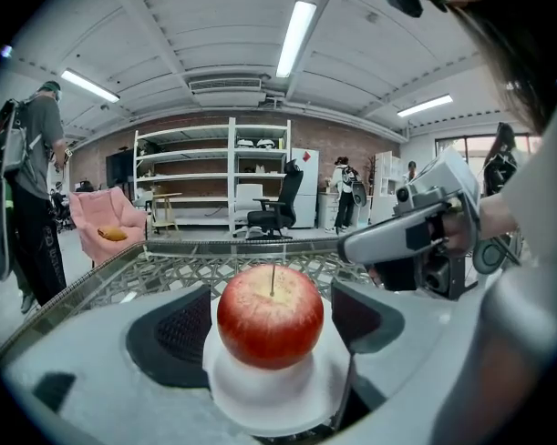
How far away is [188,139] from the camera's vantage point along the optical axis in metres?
2.393

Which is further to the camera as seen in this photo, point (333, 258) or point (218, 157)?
point (218, 157)

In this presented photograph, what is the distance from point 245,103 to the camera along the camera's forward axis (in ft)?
7.484

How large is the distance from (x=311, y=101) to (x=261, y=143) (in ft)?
6.014

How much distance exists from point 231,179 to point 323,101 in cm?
287.2

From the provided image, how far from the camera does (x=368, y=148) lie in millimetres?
3214

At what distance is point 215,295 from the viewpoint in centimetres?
17.9

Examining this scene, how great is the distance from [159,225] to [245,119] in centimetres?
274.2

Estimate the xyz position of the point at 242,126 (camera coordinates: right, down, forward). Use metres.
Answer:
(-0.631, -1.691, 2.053)

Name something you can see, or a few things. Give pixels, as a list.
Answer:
- small white plate (272, 402)
- red apple (270, 315)
- pink armchair (106, 232)

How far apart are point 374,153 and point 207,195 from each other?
15.062 feet

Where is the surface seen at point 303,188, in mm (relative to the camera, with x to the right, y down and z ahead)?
(471, -644, 2555)

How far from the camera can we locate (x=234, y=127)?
2.001 metres

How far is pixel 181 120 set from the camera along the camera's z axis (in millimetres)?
2310

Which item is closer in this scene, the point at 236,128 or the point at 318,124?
the point at 236,128

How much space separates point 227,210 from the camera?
293.6 centimetres

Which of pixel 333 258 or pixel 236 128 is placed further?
pixel 236 128

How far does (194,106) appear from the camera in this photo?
2173 millimetres
